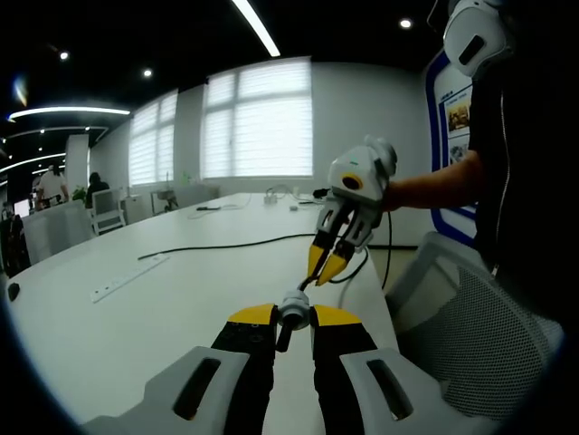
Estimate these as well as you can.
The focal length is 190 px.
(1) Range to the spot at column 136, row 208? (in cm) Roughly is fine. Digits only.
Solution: 275
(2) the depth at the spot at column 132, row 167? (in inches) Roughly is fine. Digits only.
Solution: 123
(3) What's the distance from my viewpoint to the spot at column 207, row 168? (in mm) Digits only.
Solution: 2724
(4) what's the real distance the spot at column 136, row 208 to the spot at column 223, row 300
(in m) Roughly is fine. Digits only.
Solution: 3.75
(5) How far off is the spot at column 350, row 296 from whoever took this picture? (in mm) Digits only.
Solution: 344
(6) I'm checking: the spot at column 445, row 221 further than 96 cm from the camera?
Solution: Yes.
